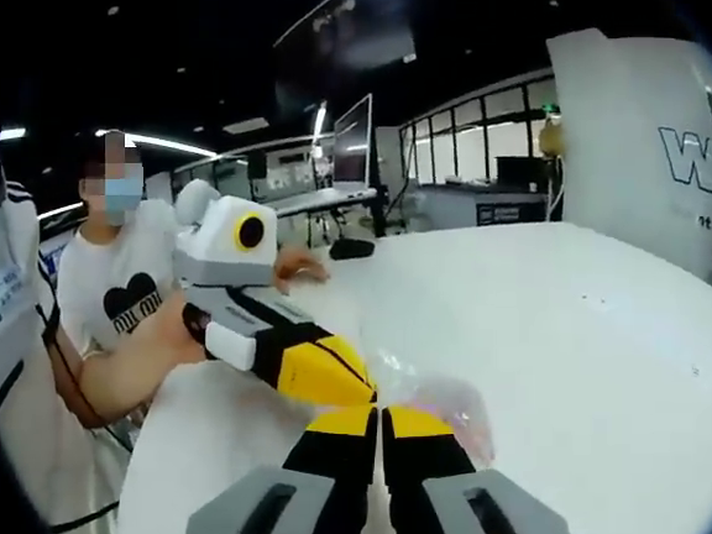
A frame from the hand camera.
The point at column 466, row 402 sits 18.0 centimeters from the camera.
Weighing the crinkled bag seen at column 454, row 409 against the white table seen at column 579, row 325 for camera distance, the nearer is the crinkled bag.
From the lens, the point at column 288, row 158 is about 514.2 centimeters away.
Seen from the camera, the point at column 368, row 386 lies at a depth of 12.7 centimeters.
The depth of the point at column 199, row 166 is 474.3 centimeters.
